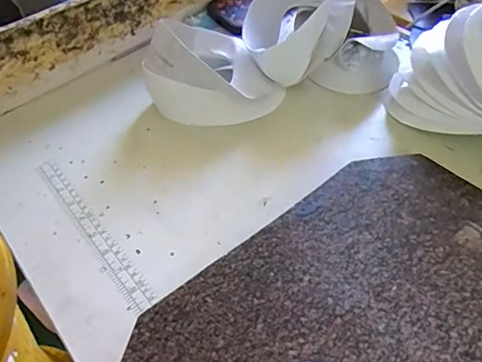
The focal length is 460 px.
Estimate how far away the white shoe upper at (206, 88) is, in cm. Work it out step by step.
Edge pixels: (141, 61), (282, 101)
Actual span ~ 16.4 cm
Span in the image = sqrt((282 - 141)**2 + (101 - 61)**2) = 147 px
Distance = focal length * actual span / span in the image = 460 * 16.4 / 147 = 51.3 cm
